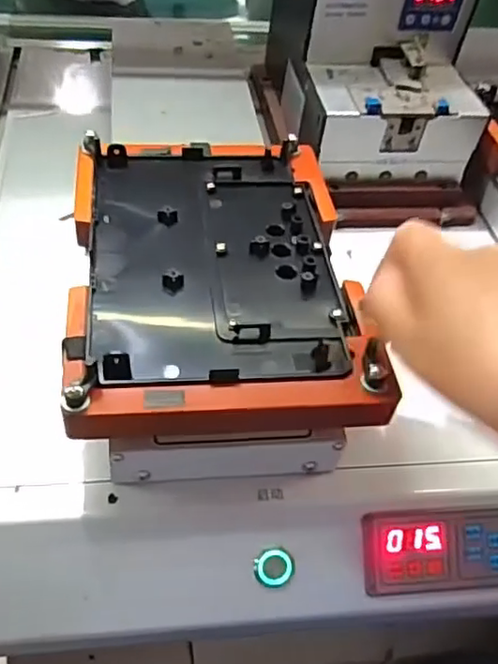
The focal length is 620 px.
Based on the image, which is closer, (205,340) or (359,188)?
(205,340)

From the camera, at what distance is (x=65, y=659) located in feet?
1.87

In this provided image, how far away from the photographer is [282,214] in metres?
0.38

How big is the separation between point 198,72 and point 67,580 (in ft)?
1.46

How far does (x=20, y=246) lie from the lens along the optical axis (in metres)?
0.44

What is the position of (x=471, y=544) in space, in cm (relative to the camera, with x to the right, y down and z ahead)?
(11.9, 11.4, 33.7)

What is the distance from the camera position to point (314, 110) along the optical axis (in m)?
0.46

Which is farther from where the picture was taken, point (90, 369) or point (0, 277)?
point (0, 277)

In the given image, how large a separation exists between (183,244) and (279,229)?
0.199 feet

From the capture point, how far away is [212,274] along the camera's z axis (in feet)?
1.13

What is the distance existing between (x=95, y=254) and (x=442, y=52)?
33.2 cm

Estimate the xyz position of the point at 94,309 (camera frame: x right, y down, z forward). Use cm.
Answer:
(-7.9, -1.1, 31.1)

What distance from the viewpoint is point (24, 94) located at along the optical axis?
56.5cm

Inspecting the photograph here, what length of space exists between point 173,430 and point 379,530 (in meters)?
0.12

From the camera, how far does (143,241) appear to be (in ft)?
1.16

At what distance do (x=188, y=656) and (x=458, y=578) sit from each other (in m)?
0.36

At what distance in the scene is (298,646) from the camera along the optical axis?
61.3cm

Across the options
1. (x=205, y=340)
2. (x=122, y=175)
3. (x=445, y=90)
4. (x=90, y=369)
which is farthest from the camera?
(x=445, y=90)

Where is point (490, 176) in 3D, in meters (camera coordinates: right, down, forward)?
(0.183, -0.118, 0.488)

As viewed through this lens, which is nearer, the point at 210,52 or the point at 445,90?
the point at 445,90

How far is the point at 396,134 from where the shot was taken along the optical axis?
18.13 inches

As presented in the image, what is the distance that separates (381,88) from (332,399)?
27.6 centimetres

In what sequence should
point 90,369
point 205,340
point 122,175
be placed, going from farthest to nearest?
point 122,175 > point 205,340 > point 90,369
